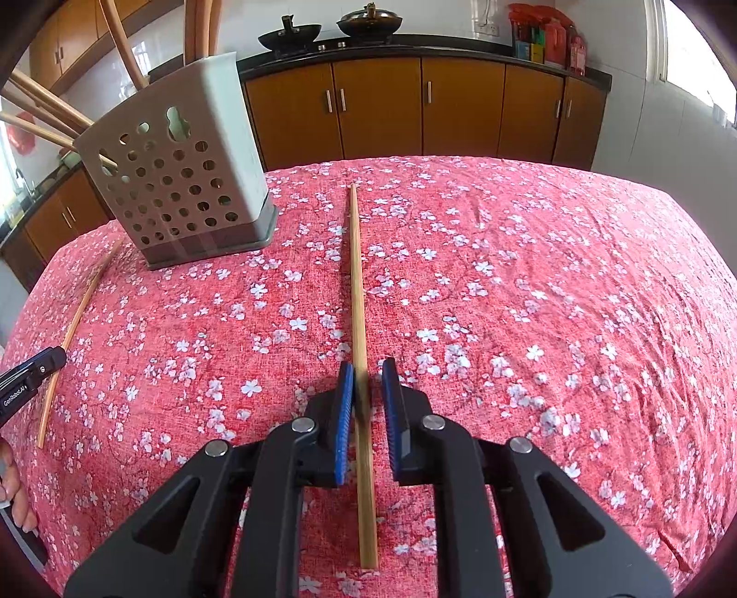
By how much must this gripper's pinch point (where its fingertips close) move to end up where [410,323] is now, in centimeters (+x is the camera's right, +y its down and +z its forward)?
(2.2, -2.4, 2.1)

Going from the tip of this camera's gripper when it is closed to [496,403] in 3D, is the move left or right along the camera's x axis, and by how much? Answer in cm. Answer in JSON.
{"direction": "right", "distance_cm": 5.9}

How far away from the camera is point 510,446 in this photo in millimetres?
64

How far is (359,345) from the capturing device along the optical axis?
13.8 cm

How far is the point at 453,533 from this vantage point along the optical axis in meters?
0.040

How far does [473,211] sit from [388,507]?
0.703 ft

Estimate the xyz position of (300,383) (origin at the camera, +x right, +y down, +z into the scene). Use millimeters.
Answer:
(-33, 41, 131)

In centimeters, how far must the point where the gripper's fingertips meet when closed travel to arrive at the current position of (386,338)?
2.4

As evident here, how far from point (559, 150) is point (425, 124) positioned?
33.23 inches

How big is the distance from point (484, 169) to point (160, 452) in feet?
1.200

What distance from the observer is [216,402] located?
12.5 centimetres

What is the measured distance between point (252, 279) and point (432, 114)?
1298 mm

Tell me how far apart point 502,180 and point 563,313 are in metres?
0.173

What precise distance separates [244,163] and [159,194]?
6.9 cm

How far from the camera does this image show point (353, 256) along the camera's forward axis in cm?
18.2

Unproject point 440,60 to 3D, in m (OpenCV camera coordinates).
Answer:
(0.315, -1.038, 0.879)

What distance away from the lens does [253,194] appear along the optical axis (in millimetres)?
181

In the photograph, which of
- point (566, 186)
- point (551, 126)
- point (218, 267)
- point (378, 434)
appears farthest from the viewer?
point (551, 126)

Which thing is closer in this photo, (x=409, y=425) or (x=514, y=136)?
(x=409, y=425)

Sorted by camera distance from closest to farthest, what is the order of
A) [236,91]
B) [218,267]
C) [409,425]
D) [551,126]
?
1. [409,425]
2. [236,91]
3. [218,267]
4. [551,126]

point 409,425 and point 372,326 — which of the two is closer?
point 409,425

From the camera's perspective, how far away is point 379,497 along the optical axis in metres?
0.095

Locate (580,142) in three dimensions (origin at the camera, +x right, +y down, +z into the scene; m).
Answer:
(1.262, -0.931, 1.141)

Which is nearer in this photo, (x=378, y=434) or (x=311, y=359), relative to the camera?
(x=378, y=434)

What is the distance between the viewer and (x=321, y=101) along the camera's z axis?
100.7 cm

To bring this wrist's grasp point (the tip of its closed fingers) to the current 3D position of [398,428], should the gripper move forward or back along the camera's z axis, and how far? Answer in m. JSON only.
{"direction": "back", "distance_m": 0.052}

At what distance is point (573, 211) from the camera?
21.7cm
